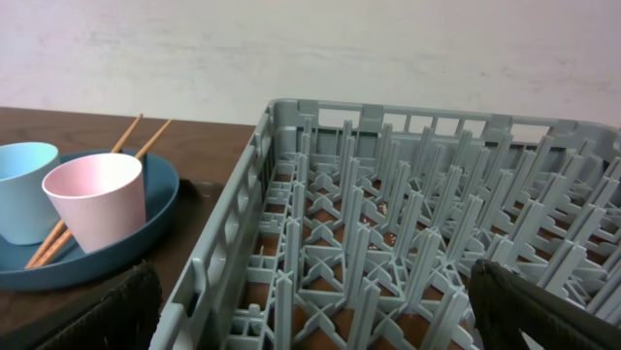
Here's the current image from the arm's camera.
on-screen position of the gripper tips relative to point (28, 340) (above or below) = Above.
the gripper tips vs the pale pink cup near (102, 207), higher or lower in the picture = Lower.
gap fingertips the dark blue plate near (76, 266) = 0.244 m.
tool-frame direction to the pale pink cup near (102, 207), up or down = Down.
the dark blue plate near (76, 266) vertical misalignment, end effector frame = Down 0.100 m.
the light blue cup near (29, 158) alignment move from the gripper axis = Left 0.281 m, down 0.046 m.
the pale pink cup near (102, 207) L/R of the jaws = Left.
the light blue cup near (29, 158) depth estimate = 0.314 m.
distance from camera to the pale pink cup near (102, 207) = 0.262 m.
